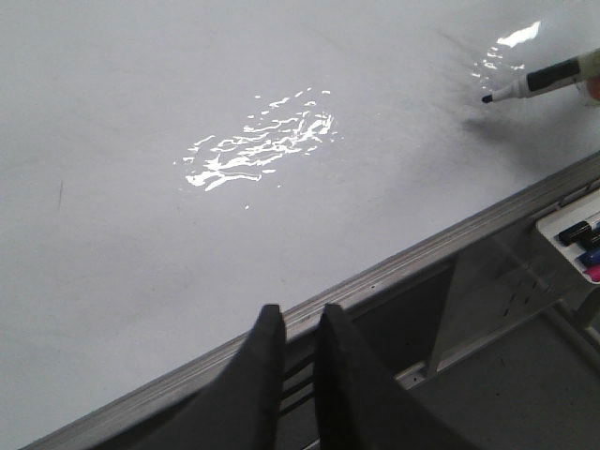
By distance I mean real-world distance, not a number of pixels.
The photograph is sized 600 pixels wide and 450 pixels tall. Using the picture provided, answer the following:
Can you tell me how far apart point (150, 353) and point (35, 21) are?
7.67 inches

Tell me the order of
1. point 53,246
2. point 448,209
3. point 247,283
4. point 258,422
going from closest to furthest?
point 258,422 → point 53,246 → point 247,283 → point 448,209

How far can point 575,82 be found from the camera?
0.27 m

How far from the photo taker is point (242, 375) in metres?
0.08

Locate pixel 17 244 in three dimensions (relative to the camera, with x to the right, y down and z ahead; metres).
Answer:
(-0.153, 0.020, 0.252)

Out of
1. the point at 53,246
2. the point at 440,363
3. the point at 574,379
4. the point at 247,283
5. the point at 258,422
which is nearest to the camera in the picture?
the point at 258,422

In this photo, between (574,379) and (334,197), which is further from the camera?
(574,379)

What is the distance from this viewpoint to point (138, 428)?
284 mm

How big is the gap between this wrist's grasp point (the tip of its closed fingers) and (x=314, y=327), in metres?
0.20

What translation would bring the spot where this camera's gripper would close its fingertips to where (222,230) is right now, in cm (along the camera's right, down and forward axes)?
(-4.8, -1.8, 16.9)

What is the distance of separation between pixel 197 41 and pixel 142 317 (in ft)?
0.54

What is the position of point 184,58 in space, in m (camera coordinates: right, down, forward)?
(-0.067, -0.085, 0.266)

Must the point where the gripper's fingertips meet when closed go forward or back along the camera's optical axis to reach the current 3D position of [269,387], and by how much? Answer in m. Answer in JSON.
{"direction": "back", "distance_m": 0.028}

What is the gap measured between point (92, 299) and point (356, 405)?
0.23m

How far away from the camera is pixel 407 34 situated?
0.31 m

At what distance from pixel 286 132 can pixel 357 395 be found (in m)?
0.23

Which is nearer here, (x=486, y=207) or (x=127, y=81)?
(x=127, y=81)

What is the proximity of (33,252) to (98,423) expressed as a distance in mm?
107

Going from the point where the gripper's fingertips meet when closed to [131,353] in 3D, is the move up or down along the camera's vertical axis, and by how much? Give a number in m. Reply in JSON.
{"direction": "down", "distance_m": 0.055}

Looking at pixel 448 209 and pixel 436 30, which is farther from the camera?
pixel 448 209

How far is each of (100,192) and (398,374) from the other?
527 mm

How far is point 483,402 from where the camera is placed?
1.05 m

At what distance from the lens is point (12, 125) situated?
0.24 m

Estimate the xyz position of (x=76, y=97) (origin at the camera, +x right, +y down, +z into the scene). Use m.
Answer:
(-0.121, -0.058, 0.252)

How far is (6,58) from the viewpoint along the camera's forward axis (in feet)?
0.79

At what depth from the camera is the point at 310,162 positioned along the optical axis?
0.30 metres

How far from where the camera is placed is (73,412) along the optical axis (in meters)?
0.27
